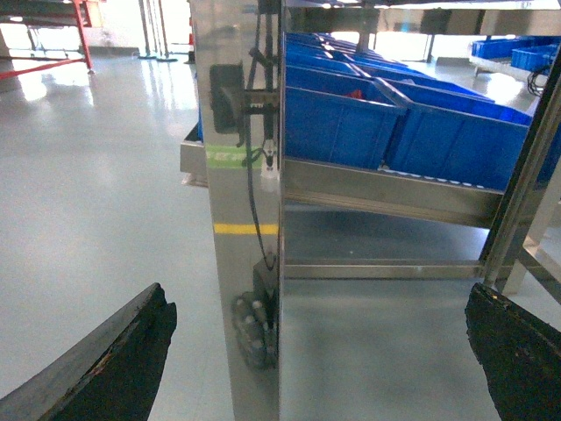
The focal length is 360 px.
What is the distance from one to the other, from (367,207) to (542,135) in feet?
1.283

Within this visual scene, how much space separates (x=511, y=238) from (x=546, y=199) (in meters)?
0.119

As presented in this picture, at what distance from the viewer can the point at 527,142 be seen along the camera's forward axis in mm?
762

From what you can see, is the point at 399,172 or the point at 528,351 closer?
the point at 528,351

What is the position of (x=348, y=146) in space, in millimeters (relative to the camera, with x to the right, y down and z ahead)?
(152, -175, 854)

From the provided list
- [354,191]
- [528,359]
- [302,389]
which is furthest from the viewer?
[354,191]

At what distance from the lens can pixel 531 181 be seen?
2.482 ft

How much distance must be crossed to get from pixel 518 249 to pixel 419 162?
301 mm

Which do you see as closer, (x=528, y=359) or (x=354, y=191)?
(x=528, y=359)

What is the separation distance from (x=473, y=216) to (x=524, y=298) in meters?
0.276

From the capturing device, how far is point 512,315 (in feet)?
0.271

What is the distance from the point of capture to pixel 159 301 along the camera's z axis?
94 mm

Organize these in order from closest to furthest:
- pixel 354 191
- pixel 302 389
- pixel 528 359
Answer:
1. pixel 528 359
2. pixel 302 389
3. pixel 354 191

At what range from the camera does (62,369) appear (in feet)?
0.221

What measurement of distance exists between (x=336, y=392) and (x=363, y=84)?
857mm

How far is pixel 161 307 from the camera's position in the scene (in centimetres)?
9.5

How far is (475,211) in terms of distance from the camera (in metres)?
0.885

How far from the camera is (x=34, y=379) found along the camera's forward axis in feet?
0.217

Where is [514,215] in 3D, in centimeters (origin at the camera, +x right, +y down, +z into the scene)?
(52.8, -0.7, 80.5)

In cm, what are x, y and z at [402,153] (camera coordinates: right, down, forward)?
(28.9, -15.9, 87.0)

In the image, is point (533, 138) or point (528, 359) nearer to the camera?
point (528, 359)

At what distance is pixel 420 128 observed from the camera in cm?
83.5
